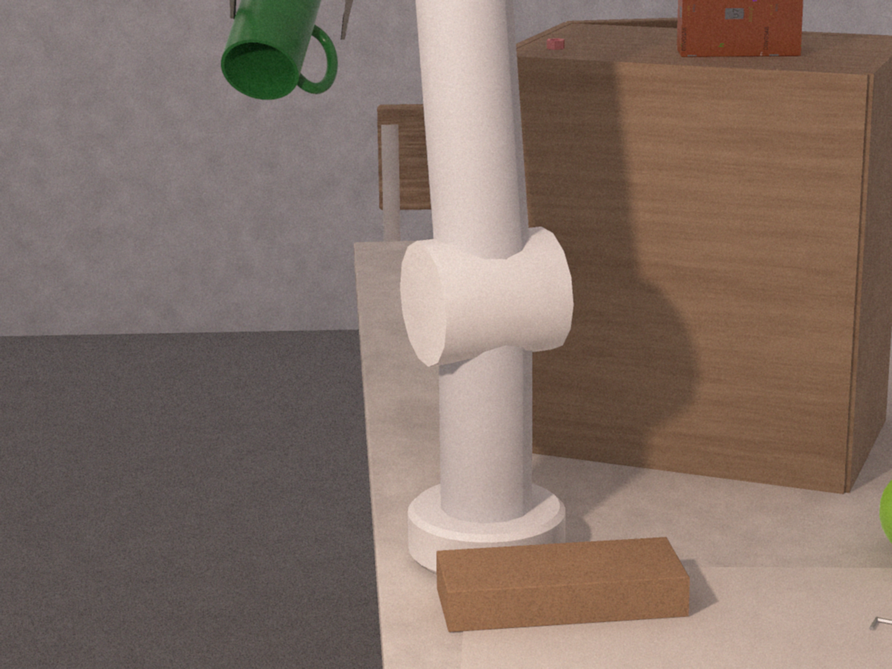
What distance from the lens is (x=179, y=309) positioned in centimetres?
470.8

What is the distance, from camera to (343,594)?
129.26 inches

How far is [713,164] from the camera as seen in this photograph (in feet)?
4.557

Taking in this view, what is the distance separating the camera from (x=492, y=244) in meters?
1.240

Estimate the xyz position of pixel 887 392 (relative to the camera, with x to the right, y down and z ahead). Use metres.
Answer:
(0.384, 0.051, 1.641)

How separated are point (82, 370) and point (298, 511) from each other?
3.382ft

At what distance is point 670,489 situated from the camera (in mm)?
1439

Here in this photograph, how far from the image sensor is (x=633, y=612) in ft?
4.017

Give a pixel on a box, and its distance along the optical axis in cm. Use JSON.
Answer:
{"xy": [561, 583], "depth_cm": 121.4}

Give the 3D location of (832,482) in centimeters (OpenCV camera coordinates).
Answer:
(29.2, 11.2, 142.7)

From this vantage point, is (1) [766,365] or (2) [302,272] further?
(2) [302,272]

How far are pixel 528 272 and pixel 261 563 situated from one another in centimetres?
224.4

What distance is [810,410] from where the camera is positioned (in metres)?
1.416

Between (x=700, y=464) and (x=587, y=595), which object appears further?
(x=700, y=464)

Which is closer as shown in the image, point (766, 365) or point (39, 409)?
point (766, 365)

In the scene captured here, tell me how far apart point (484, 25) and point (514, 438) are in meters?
0.278

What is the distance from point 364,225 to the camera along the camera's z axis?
15.269 feet

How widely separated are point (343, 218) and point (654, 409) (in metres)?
3.229

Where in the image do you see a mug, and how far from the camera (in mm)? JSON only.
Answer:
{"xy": [269, 63], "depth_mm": 1632}
